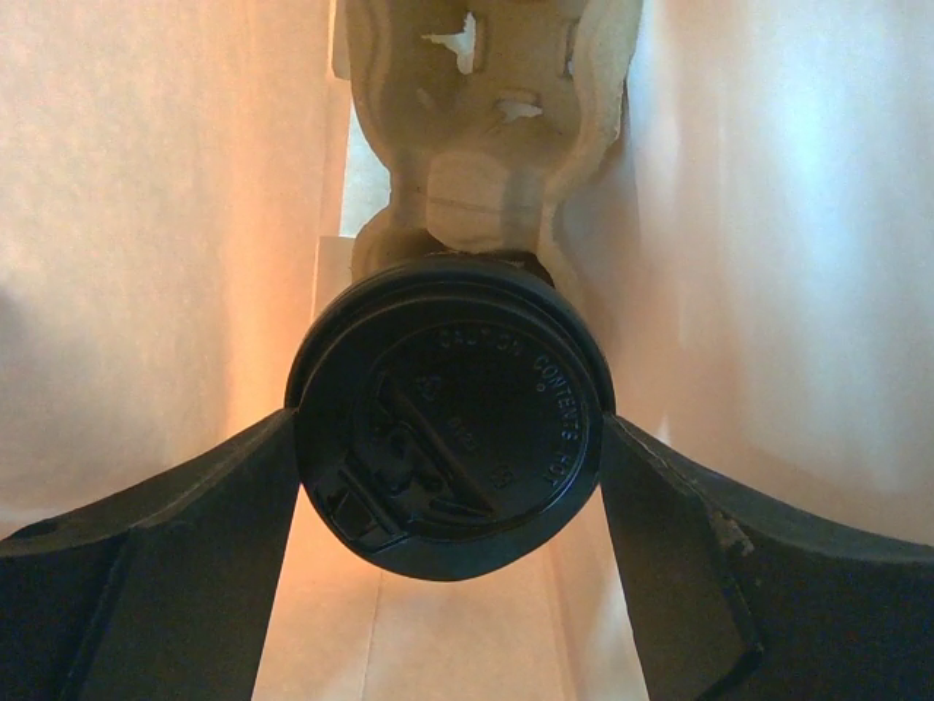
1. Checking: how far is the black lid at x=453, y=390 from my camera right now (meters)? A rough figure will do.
Estimated at 0.14 meters.
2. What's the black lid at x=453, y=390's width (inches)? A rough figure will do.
roughly 3 inches
